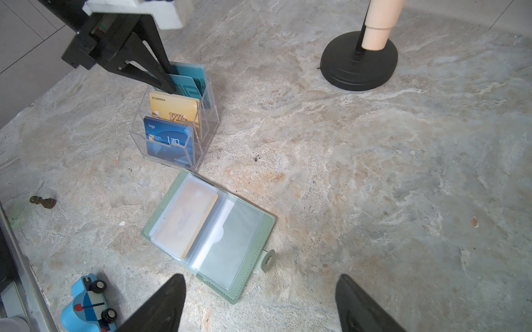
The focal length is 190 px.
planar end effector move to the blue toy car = left by 19 cm; down by 13 cm
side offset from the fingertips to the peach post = right by 13 cm
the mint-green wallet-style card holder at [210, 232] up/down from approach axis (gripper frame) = down by 8 cm
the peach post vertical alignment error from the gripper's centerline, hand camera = up by 14 cm
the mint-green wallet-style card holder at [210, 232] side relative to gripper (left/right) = left
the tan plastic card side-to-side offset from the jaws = left by 9 cm
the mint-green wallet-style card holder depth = 24 cm
